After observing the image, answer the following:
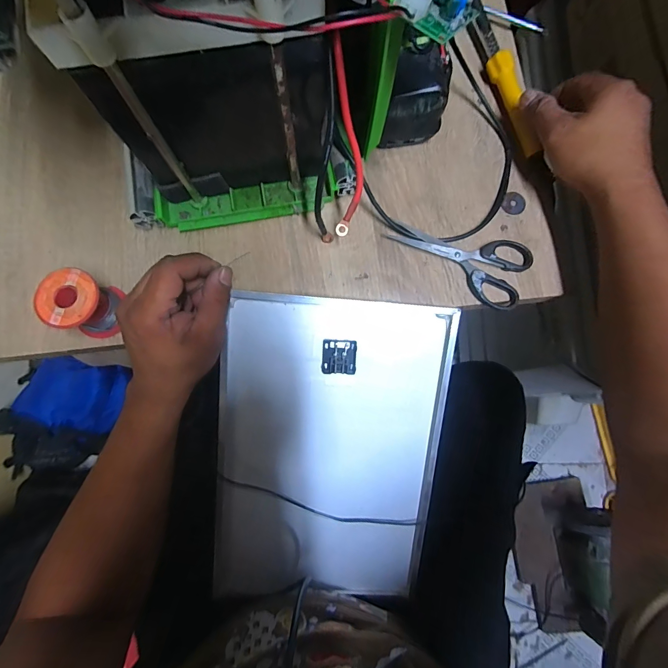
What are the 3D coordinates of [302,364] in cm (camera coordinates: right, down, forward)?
(-3.2, 3.1, 36.8)

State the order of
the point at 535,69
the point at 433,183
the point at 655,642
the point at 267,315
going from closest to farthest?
the point at 655,642, the point at 267,315, the point at 433,183, the point at 535,69

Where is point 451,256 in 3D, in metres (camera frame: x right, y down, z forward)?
(0.121, -0.080, 0.371)

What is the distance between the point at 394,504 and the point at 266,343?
236 millimetres

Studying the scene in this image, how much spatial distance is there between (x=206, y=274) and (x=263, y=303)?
0.064 m

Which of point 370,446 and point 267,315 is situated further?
point 370,446

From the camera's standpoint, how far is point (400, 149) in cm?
39.5

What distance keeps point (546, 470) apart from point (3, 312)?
1239 millimetres

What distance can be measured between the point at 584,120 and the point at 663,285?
0.162 m

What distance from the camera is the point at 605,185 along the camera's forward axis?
309 millimetres

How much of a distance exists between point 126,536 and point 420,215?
1.368 feet

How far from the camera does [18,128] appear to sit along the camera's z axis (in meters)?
0.394

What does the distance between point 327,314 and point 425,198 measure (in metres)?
0.168

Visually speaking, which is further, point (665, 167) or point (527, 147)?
point (665, 167)

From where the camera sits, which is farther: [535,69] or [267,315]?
[535,69]

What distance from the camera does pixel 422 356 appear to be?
1.241ft

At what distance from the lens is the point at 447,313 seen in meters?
0.360

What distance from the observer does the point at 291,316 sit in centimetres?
35.6

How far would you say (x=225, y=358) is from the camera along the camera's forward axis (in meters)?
0.361

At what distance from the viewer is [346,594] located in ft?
1.339

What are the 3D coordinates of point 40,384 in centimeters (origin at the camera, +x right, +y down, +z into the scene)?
(-72.9, 12.5, 89.2)

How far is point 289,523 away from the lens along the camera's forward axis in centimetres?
40.8

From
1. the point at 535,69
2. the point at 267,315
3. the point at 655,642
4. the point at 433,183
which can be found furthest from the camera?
the point at 535,69
